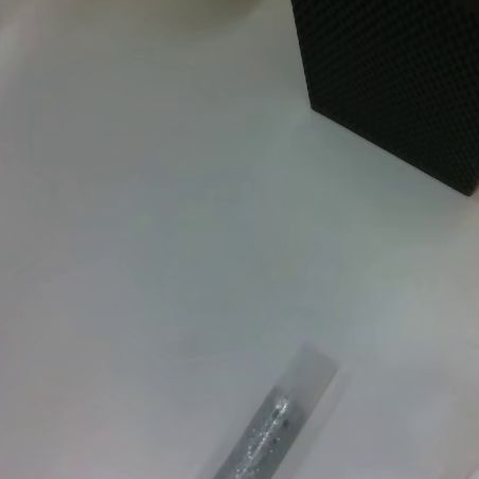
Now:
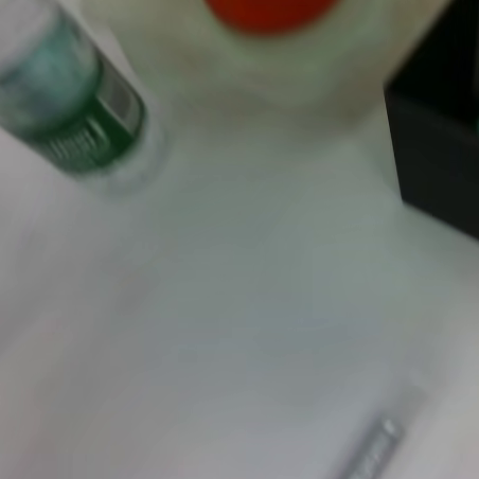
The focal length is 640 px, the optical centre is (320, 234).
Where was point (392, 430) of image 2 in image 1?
[284, 410]
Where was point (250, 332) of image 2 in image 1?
[99, 279]
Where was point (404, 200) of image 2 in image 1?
[312, 104]
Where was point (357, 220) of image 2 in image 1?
[250, 133]
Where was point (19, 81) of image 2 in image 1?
out of view
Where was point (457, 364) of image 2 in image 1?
[372, 321]
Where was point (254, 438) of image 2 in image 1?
[97, 421]
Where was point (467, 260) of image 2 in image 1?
[391, 186]
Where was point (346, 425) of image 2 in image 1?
[222, 403]
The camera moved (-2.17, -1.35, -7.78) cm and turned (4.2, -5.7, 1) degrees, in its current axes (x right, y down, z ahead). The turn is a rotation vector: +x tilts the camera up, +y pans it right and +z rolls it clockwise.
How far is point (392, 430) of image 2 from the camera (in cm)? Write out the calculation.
Same point in image 1: (284, 410)
Lens distortion: small
With the camera's turn undone = (284, 410) rotated by (-4.2, 5.7, -1) degrees = (351, 462)
Shift in x = 351 - 392 = -41 px
Pixels from centre = 351 - 320 = 31 px
Depth = (focal length * move right - pixels from centre * move ahead) / shift = (640 * (-2.17) - 31 * (-7.78)) / (-41) = (-1388.8 - (-241.18)) / (-41) = -1147.62 / (-41) = 28.0 cm
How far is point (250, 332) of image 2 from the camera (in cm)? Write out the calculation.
Same point in image 1: (99, 279)
Lens distortion: small
With the camera's turn undone = (99, 279) rotated by (-4.2, 5.7, -1) degrees = (168, 328)
Shift in x = 168 - 250 = -82 px
Pixels from centre = 168 - 320 = -152 px
Depth = (focal length * move right - pixels from centre * move ahead) / shift = (640 * (-2.17) - (-152) * (-7.78)) / (-82) = (-1388.8 - 1182.56) / (-82) = -2571.36 / (-82) = 31.4 cm
